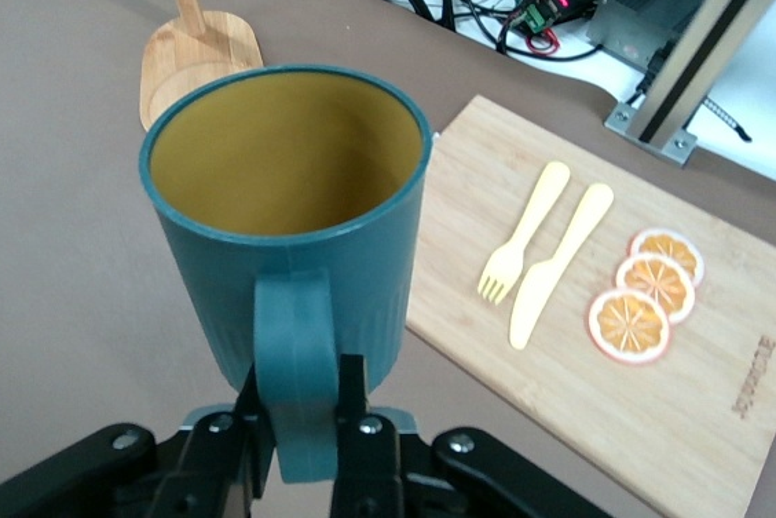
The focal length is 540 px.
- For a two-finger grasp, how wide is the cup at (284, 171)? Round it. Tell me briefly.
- It measures about 7 cm.
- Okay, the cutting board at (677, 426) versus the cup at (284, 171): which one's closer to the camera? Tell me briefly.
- The cup sits closer.
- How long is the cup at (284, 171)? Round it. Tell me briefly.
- It's 11 cm long.
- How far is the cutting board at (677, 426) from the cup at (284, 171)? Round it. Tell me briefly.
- Looks like 35 cm.
